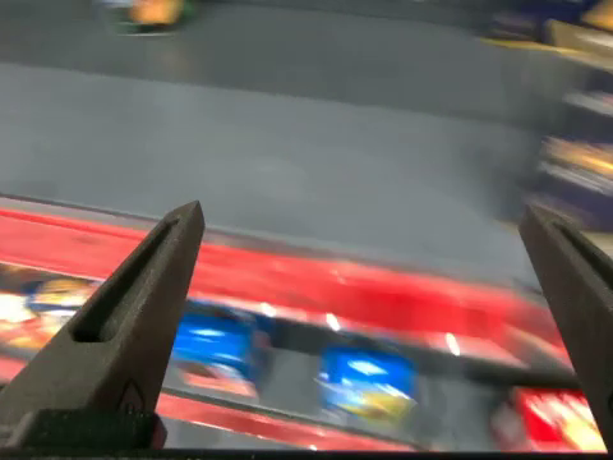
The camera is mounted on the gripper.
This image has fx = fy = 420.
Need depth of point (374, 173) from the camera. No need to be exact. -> 27 cm or so.
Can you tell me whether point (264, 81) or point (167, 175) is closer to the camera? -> point (167, 175)
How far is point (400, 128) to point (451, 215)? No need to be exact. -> ~8 cm
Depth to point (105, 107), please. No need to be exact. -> It's roughly 32 cm from the lens.
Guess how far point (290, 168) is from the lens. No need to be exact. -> That's 27 cm.
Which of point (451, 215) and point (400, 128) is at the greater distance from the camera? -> point (400, 128)
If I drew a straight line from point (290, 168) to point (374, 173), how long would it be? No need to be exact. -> Somewhere around 5 cm.
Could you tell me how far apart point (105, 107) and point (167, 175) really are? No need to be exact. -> I get 10 cm.
